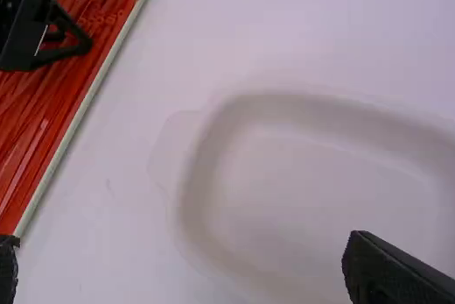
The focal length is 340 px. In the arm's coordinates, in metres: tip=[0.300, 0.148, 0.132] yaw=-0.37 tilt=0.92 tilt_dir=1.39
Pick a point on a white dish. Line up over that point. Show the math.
White dish: at (310, 192)
Going straight down, the gripper lands at: (240, 273)
Error right in the picture ≈ 0.053 m
Error up in the picture ≈ 0.054 m
Picture right, in the arm's axes = (cos(yaw), sin(yaw)) = (cos(-0.37), sin(-0.37)) = (0.932, -0.362)
Picture up, in the arm's axes = (-sin(yaw), cos(yaw)) = (0.362, 0.932)
Move = error right × picture right + error up × picture up = 0.053 × (0.932, -0.362) + 0.054 × (0.362, 0.932) = (0.069, 0.031) m
Goal = tip + move = (0.300, 0.148) + (0.069, 0.031) = (0.369, 0.179) m
Distance to move = √(0.069² + 0.031²) = 0.076 m
Lined up before the move (within 0.02 m)? 0.076 ≥ 0.02, so no
